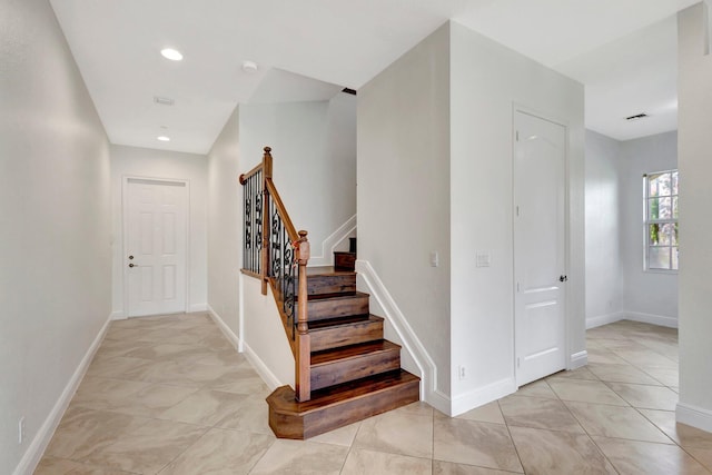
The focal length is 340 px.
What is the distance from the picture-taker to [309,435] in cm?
220

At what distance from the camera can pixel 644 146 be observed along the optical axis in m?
5.30

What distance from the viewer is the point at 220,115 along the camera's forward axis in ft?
14.2

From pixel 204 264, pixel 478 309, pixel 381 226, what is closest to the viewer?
pixel 478 309

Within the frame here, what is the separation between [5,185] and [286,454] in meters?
2.03

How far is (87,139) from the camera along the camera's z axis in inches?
142

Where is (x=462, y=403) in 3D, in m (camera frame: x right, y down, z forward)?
(0.78, 1.21, 2.50)

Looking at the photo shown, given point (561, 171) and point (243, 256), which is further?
point (243, 256)

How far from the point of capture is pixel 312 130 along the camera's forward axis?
4.43m

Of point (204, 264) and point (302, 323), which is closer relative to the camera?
point (302, 323)

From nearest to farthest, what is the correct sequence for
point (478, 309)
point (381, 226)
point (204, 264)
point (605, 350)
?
point (478, 309) < point (381, 226) < point (605, 350) < point (204, 264)

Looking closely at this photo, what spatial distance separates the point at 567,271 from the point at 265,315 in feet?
9.63

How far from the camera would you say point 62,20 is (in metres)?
2.48

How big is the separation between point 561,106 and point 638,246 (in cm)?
352

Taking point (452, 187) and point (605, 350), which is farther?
point (605, 350)

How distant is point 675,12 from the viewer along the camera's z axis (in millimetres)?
2420

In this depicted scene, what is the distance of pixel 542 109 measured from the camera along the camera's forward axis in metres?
3.08

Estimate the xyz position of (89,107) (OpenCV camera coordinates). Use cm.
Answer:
(-289, -141, 372)

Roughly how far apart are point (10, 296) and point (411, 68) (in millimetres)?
2975

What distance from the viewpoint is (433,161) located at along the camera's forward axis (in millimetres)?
2623

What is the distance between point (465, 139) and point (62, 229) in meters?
3.15

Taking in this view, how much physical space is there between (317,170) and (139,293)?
3871 mm

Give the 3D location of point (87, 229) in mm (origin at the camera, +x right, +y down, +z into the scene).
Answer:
(-2773, -80, 3537)
